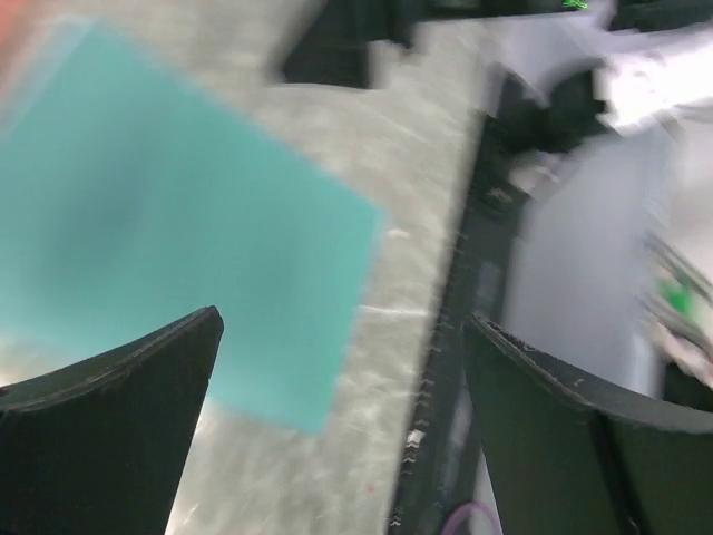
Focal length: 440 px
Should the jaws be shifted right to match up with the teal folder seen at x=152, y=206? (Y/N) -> N
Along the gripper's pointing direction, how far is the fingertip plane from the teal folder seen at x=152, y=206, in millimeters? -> 172 mm
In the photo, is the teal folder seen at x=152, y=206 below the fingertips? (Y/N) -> N
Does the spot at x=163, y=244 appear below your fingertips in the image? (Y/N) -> N
